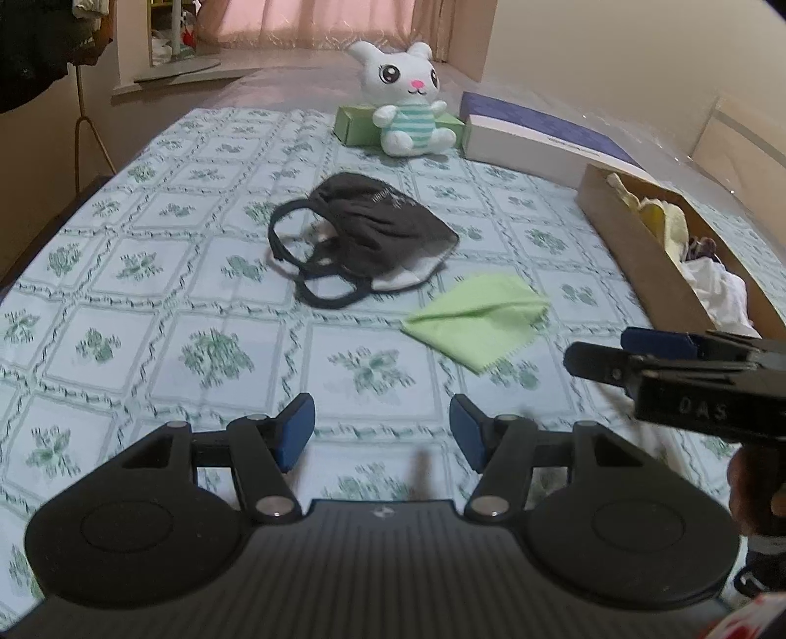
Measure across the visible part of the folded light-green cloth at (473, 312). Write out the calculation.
True span ≈ 6.8 cm
Opposite edges: (454, 285), (504, 358)
Span in pixels = √((504 − 454)² + (358 − 285)²) = 88 px
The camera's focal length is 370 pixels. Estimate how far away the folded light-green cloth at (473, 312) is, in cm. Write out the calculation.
Depth = focal length × true span / span in pixels = 370 × 6.8 / 88 = 28.6 cm
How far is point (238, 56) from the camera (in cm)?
131.3
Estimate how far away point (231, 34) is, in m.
1.454
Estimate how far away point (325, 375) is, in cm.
22.4
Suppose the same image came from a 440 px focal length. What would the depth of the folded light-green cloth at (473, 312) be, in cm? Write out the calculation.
Depth = focal length × true span / span in pixels = 440 × 6.8 / 88 = 34.0 cm
